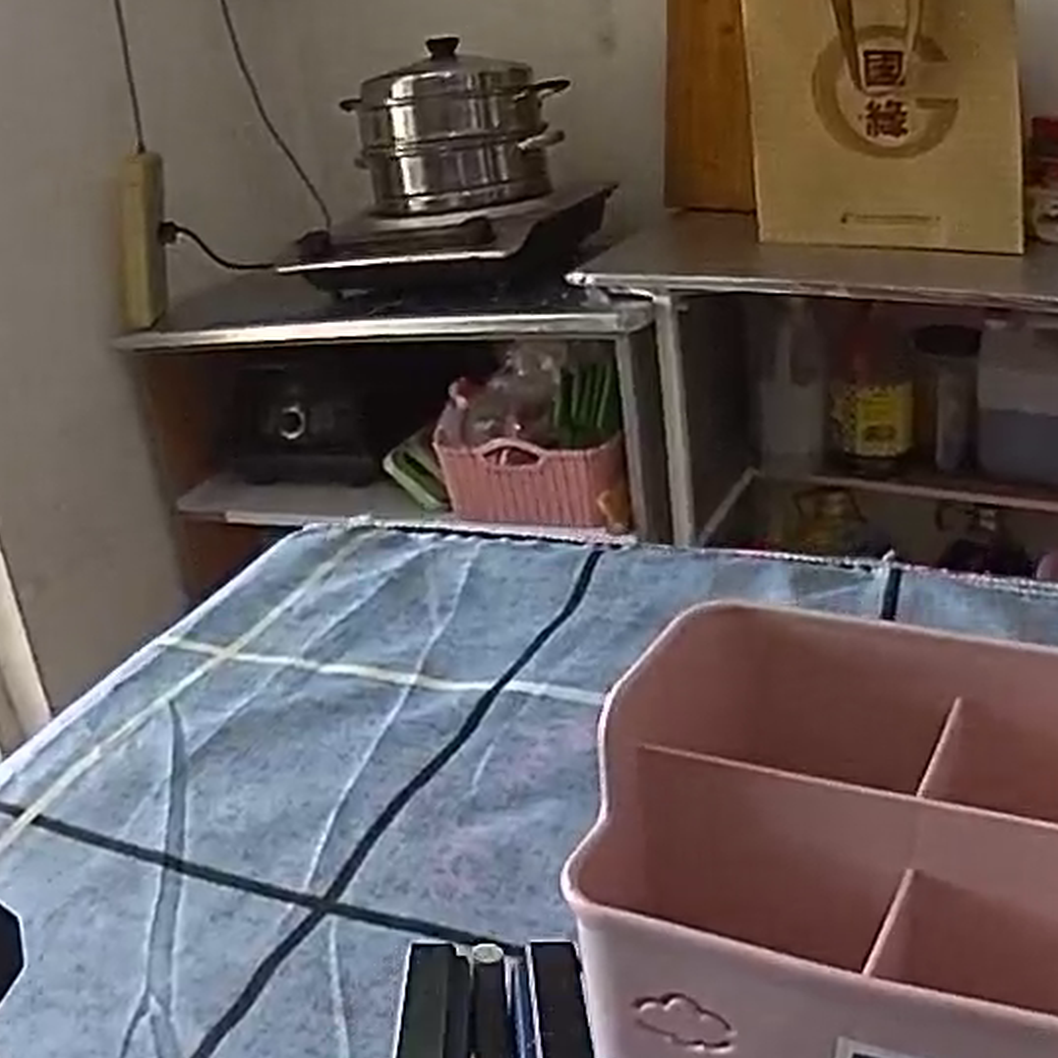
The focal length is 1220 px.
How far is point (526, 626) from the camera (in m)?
0.605
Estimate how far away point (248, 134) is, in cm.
163.9
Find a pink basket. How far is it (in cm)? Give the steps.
Pixel: (500, 482)
Edge pixels: (433, 447), (630, 501)
Size in the image = sqrt((630 - 433)**2 + (501 - 447)**2) = 204 px
Real size ~ 24.4 cm
Depth = focal length * real size / size in the image = 1220 * 24.4 / 204 = 145.9 cm
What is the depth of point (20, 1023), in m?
0.405
